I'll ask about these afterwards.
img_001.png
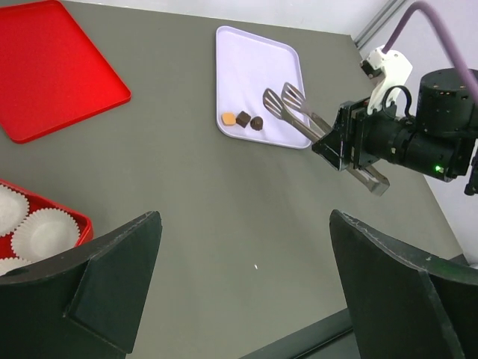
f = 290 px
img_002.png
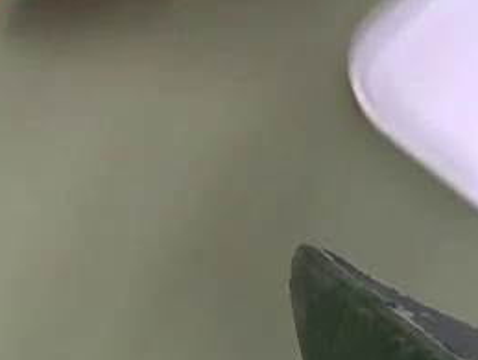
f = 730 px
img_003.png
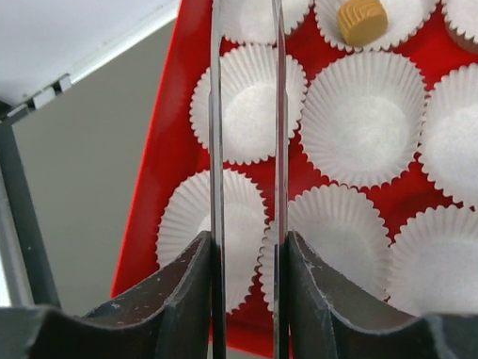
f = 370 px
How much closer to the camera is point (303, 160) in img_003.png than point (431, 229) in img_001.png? 48.3 cm
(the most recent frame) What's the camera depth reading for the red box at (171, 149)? 21.3 cm
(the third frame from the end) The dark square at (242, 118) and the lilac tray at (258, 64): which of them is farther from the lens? the lilac tray
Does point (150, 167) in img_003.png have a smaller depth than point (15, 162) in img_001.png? yes
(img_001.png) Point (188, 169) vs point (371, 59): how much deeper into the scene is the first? 17.5 cm
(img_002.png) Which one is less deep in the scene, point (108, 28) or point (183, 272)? point (183, 272)
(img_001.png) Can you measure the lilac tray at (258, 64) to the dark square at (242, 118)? 18.8 cm
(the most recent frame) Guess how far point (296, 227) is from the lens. 20.8 cm
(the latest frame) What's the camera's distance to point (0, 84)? 35.4 cm
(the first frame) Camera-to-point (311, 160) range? 64.5 cm
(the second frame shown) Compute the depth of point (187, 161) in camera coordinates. 32.1 cm
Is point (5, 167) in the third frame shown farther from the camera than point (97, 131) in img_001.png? no
